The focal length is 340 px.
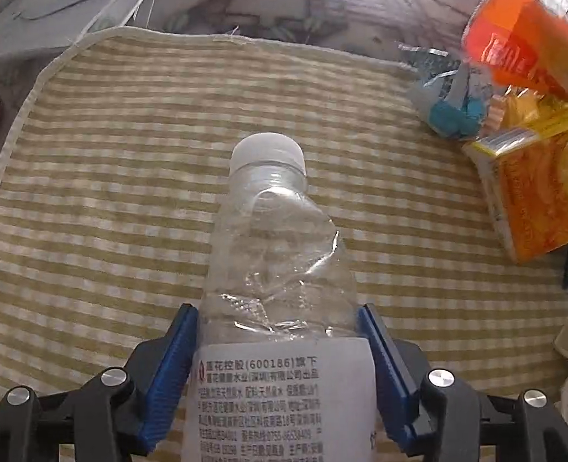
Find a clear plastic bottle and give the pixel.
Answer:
(278, 299)

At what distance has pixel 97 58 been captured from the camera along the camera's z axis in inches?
7.25

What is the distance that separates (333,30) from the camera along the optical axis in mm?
230

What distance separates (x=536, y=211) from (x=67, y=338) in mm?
216

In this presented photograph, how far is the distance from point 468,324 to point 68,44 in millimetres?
318

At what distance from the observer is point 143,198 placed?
151 mm

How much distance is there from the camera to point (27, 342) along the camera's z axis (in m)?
0.115

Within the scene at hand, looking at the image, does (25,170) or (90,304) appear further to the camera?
(25,170)

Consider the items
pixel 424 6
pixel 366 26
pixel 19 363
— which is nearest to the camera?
pixel 19 363

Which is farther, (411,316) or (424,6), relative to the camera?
(424,6)

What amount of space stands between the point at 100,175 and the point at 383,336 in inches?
5.80

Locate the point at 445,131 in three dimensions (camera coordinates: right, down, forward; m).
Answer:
(0.095, -0.058, 0.179)

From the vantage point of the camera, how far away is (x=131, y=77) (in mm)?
183

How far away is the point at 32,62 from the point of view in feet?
0.615

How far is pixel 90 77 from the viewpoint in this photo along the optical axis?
0.179 meters

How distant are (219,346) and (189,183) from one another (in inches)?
3.71

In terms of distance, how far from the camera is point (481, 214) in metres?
0.170

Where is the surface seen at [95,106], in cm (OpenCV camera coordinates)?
(-11.2, -7.4, 17.1)
